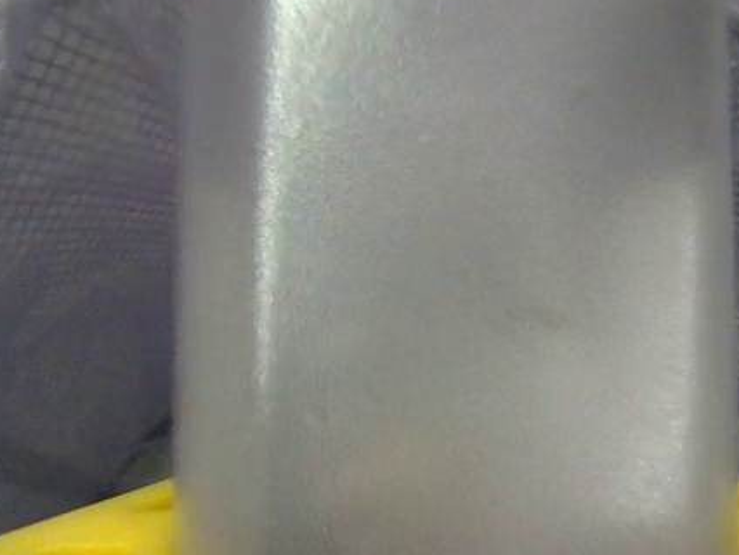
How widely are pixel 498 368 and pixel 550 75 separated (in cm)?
2.8

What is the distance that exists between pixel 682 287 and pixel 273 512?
0.043 metres

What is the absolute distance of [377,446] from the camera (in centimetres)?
6.2

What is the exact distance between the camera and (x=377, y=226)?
6.2 centimetres

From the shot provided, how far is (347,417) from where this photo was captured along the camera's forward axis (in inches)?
2.44

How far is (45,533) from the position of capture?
77 mm

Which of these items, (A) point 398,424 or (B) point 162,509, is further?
(B) point 162,509

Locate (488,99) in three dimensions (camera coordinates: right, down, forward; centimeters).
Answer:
(1.1, -1.6, 6.1)

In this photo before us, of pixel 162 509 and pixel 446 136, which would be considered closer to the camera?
pixel 446 136

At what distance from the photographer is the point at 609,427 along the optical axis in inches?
2.47

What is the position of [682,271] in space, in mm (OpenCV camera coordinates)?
(30, -1, 63)

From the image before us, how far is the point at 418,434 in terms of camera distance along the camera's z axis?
62 mm

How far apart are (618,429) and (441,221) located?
1.02 inches

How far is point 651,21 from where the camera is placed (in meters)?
0.062

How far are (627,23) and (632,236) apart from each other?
0.020 metres

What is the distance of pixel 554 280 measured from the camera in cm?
6.2

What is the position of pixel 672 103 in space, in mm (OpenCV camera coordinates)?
(29, -17, 63)

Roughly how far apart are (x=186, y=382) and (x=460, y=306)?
0.027m

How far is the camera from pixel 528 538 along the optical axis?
0.061m
